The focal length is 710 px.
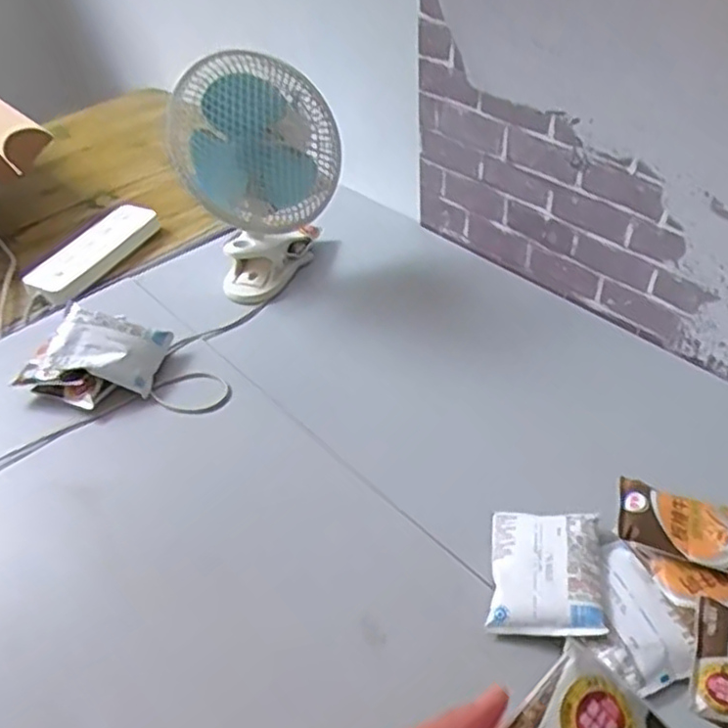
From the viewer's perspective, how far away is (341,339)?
3.396ft

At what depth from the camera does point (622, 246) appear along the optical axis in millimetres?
856

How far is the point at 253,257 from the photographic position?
97.1cm

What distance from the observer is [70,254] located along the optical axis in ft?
3.29

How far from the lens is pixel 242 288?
0.98 meters

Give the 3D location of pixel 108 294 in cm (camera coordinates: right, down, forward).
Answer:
(-35.0, -9.6, 98.3)

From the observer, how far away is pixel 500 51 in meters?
0.86

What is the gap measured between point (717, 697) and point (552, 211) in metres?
0.59

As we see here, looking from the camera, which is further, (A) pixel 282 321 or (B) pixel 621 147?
(A) pixel 282 321

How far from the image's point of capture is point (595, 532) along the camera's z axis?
2.142ft

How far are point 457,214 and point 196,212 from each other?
41.4 cm

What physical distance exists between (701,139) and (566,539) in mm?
421

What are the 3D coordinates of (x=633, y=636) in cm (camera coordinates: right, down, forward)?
(21.9, 22.1, 57.2)

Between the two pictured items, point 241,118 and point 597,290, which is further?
point 597,290

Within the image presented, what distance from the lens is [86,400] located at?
81.6 cm

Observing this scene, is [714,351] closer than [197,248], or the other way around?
[714,351]

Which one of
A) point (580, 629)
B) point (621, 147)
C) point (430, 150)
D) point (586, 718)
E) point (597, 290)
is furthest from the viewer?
point (430, 150)

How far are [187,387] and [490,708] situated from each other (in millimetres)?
610

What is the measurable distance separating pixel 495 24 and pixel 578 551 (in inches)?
24.00

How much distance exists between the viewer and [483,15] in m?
0.85

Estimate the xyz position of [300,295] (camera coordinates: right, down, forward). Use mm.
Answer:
(-87, -95, 989)

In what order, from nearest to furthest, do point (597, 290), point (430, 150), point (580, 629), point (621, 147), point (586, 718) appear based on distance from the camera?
point (586, 718) → point (580, 629) → point (621, 147) → point (597, 290) → point (430, 150)

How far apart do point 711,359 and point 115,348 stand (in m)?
0.70
